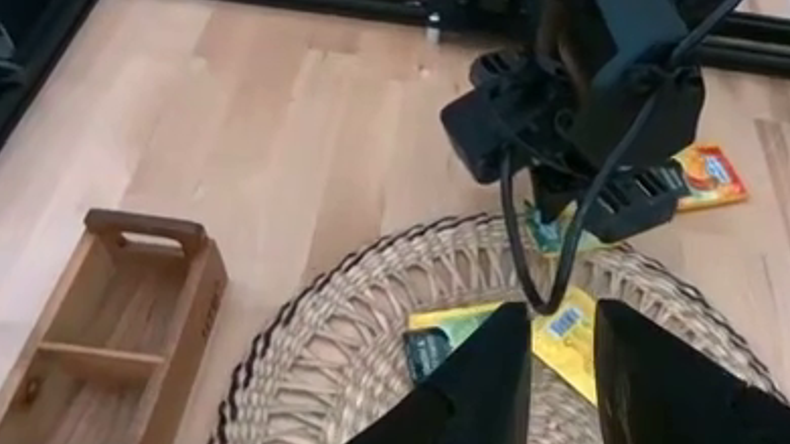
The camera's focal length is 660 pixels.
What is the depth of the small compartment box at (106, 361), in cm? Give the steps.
True size ≈ 9.0 cm
Edges: (36, 327), (185, 400)
Size in pixels = √((185 - 36)² + (400 - 327)²) = 166 px
Distance from the camera = focal length × true size / size in pixels = 660 × 9.0 / 166 = 35.8 cm
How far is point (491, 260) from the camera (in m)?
0.48
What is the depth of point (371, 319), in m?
0.45
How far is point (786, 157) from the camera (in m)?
0.60
